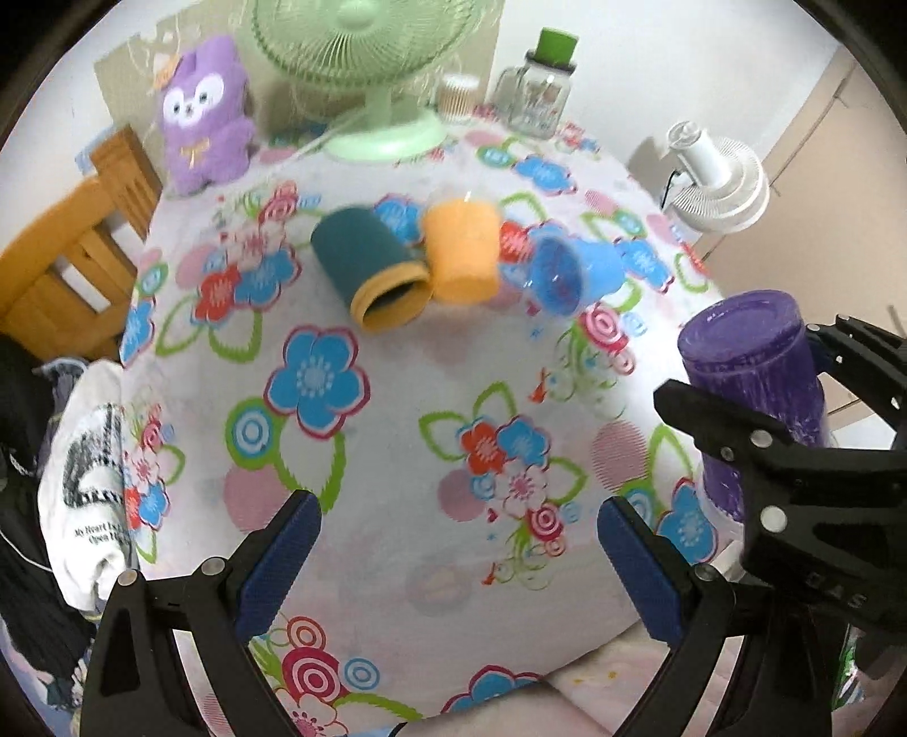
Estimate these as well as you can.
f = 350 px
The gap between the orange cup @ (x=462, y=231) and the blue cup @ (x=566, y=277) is 0.04 m.
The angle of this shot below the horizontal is 66 deg.
